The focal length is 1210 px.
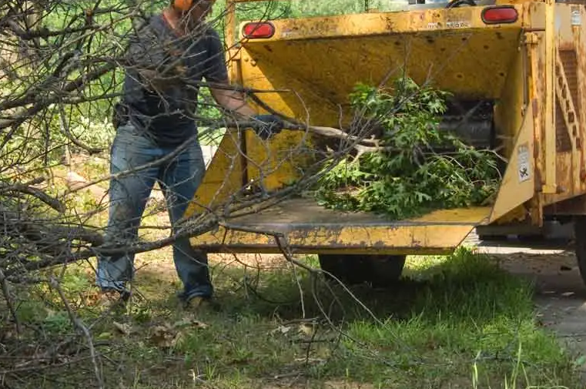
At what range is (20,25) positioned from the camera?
4.17 m

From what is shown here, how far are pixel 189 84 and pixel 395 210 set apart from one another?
2.29 meters

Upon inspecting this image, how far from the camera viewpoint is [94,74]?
13.6 ft

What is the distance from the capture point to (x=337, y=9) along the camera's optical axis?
32.4 m

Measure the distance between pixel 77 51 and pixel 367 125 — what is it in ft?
6.19

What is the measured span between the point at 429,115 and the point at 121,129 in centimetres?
177

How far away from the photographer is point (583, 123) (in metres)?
7.08

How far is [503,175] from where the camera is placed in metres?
6.48

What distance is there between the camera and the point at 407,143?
6540 millimetres

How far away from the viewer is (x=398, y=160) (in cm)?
667

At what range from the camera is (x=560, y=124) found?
21.9 ft

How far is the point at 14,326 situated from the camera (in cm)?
442

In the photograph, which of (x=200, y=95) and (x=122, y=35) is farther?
(x=200, y=95)

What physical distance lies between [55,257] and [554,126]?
10.4ft

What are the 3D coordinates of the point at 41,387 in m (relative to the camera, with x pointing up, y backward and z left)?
(-0.73, -4.60, 0.95)

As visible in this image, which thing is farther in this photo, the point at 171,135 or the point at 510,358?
the point at 171,135

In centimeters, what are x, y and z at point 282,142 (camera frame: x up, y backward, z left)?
(30, -700, 6)

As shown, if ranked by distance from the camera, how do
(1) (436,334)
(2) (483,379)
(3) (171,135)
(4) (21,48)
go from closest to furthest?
1. (4) (21,48)
2. (2) (483,379)
3. (1) (436,334)
4. (3) (171,135)

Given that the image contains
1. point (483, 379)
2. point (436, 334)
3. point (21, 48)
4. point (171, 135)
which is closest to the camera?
point (21, 48)

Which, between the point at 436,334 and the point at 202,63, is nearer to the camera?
the point at 202,63

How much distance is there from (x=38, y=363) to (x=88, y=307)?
71.2 inches

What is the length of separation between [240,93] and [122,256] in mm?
1407

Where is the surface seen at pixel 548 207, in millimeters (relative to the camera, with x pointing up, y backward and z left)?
(-79, -7273, -1541)
